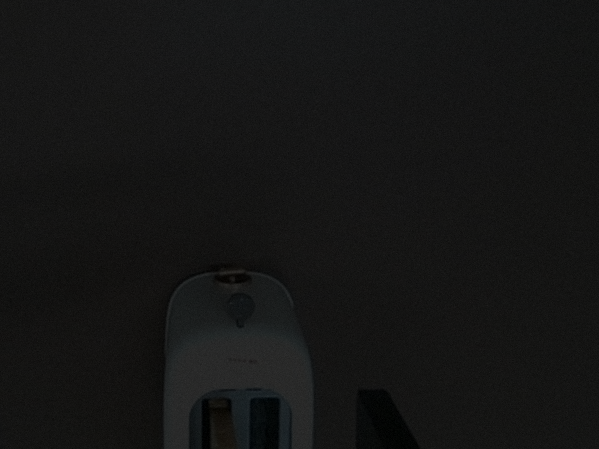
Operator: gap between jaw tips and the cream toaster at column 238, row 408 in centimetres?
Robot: 37.9 cm
